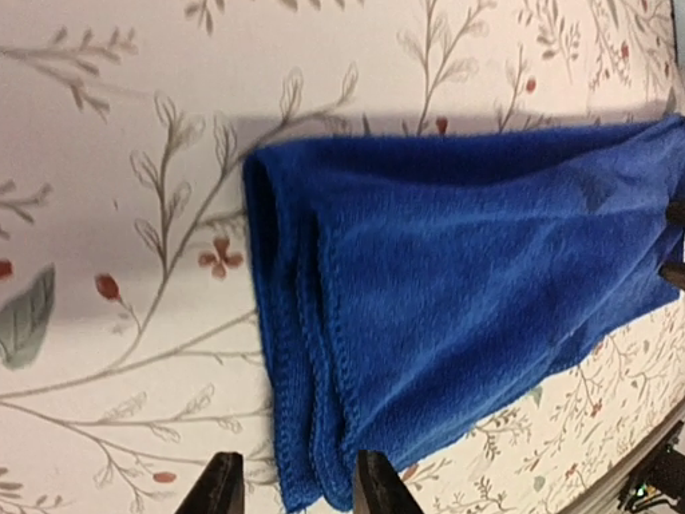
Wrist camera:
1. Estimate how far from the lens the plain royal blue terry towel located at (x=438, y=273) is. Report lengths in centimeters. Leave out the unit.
15.4
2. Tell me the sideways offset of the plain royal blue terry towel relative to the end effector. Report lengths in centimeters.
4.8 to the right
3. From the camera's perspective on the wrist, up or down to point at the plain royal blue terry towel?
up
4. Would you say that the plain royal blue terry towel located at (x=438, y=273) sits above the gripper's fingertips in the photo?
yes
